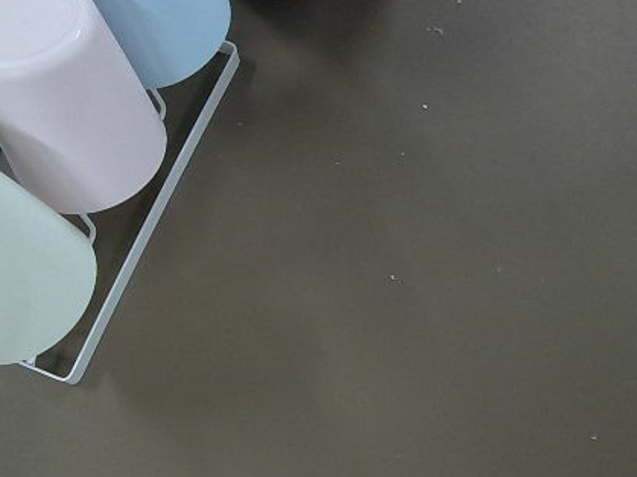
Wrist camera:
**Taking 25 cm as the threshold, is the spot at (161, 181) beyond it from the camera? (Y/N)**
Y

**Tell me which of the spot at (298, 462) and the spot at (72, 249) is more distant from the lens.**
spot at (298, 462)

**depth of the spot at (225, 135)
[cm]**
43.6

**How far is it from the spot at (298, 462) over to the spot at (225, 135), in cm?**
19.9

